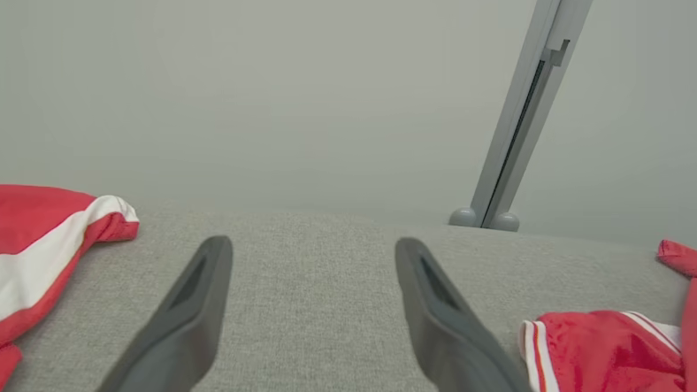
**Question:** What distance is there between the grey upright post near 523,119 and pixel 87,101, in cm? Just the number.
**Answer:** 63.2

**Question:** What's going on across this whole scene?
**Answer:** A gripper with two grey fingers is held over a grey, textured fabric surface. Red and white pieces of cloth, which look like clothing, lie at the left and right edges. Behind the surface is a plain pale backdrop with a slanted grey metal post on the right.

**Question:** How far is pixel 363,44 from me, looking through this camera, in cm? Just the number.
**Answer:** 58.7

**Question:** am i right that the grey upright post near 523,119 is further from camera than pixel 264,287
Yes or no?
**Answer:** yes

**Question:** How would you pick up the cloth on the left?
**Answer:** Gently pinch a loose fold and lift.

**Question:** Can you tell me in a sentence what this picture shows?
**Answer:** Two grey gripper fingers reach over a grey fabric surface with red and white cloth items lying on either side.

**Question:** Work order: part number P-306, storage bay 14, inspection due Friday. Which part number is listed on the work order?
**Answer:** The part number listed is P-306.

